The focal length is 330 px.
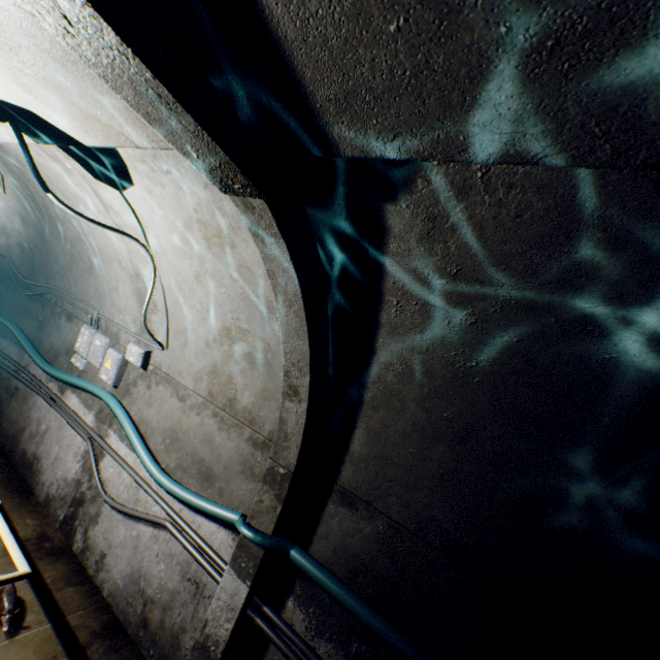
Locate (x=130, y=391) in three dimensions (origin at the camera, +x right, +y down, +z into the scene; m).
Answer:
(-2.47, 0.76, 4.09)

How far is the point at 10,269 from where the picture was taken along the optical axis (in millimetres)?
5586

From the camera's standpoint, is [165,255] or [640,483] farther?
[165,255]

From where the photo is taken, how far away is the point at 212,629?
102 inches

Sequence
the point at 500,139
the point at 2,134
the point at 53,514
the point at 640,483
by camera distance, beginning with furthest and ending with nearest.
the point at 53,514, the point at 2,134, the point at 640,483, the point at 500,139

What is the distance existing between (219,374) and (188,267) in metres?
1.09

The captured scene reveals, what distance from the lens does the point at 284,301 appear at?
6.96 ft

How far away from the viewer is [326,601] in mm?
2480

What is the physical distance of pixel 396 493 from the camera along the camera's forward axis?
2359 mm

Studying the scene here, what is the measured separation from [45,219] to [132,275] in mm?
2106

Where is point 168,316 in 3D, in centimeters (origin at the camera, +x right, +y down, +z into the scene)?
(-180, -16, 368)

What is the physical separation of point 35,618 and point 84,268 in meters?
3.94

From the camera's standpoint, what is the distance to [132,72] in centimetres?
103

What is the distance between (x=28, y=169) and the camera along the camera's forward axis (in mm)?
3881

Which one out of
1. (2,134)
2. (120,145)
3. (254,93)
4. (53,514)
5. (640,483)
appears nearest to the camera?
(254,93)

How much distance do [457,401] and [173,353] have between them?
3.09 m

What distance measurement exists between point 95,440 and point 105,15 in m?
4.62

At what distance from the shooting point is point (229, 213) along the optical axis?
2215 millimetres

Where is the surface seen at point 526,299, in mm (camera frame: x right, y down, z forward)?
(844, -131, 1417)

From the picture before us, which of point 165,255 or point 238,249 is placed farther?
point 165,255

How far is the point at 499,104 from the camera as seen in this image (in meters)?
0.78

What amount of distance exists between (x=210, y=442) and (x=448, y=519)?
7.52 feet

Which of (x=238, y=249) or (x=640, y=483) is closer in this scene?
(x=640, y=483)
